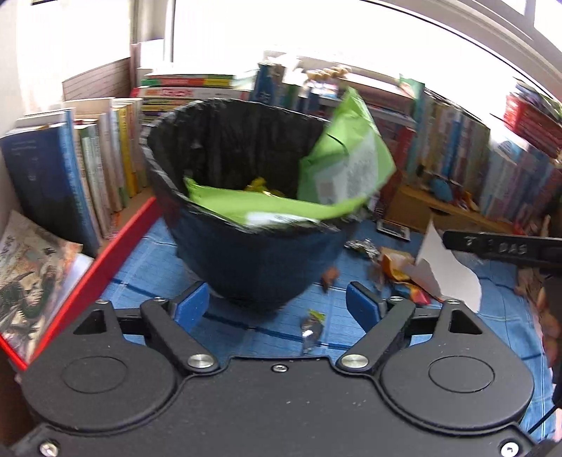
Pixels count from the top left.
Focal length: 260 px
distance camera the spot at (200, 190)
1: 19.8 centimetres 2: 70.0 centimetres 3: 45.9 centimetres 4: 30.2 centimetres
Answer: 1
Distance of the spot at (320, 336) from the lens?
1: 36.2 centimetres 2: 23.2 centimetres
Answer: 1
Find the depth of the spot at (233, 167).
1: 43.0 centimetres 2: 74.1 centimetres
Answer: 1
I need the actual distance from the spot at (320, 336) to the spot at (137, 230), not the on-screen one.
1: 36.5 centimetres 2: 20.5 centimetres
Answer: 1
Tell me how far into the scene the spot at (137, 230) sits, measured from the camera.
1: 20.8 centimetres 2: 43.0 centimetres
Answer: 2
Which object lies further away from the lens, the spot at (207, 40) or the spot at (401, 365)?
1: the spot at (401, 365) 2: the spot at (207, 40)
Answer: 2
